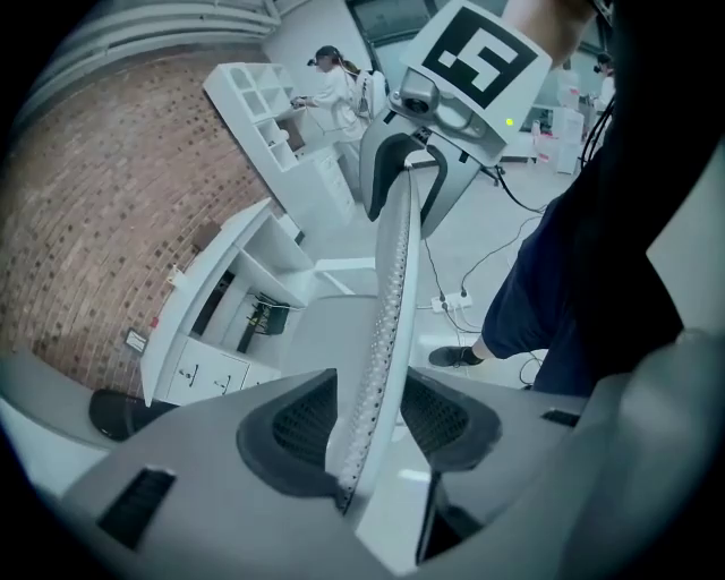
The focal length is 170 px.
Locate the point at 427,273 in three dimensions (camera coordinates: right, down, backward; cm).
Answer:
(40.0, -8.5, -106.2)

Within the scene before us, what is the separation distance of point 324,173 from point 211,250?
1.064 meters

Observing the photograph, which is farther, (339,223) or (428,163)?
(428,163)

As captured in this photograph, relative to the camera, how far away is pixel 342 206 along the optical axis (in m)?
1.584

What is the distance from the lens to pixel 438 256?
1.105 meters

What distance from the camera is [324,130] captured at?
1.630m

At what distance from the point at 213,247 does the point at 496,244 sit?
1.808 metres

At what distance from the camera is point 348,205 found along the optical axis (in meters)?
1.699

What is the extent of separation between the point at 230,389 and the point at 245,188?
156.4 centimetres

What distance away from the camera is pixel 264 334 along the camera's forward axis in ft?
3.998

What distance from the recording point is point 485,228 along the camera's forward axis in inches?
43.52

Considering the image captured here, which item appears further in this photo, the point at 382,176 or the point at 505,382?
the point at 505,382

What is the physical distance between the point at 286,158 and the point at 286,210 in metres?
0.528

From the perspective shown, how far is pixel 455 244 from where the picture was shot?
1115mm

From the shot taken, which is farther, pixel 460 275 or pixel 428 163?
pixel 428 163

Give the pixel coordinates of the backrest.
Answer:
[390,283]

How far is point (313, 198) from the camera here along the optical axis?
1.457 m

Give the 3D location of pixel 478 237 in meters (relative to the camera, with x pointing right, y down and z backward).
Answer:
(0.818, -0.358, -1.082)
